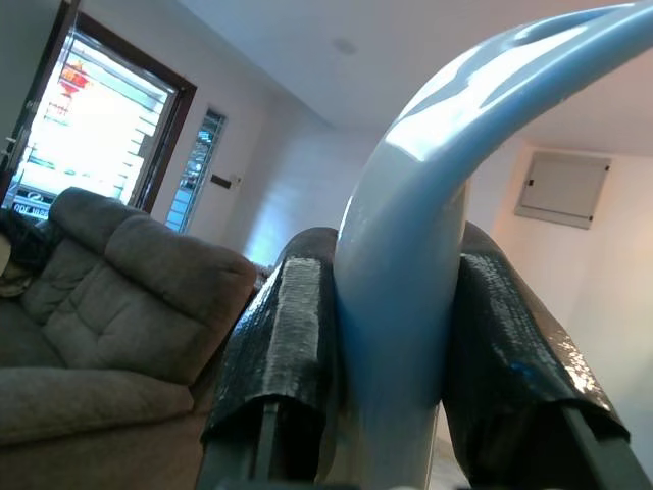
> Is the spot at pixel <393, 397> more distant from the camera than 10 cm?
nope
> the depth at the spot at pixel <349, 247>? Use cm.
Somewhere near 6.7 cm.
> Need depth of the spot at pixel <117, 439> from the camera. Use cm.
Approximately 92.7 cm.
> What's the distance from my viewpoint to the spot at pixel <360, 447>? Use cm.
About 7.6 cm from the camera.
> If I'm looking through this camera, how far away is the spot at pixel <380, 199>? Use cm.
Roughly 6.2 cm from the viewpoint.
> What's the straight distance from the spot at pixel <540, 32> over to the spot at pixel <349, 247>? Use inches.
1.9 in
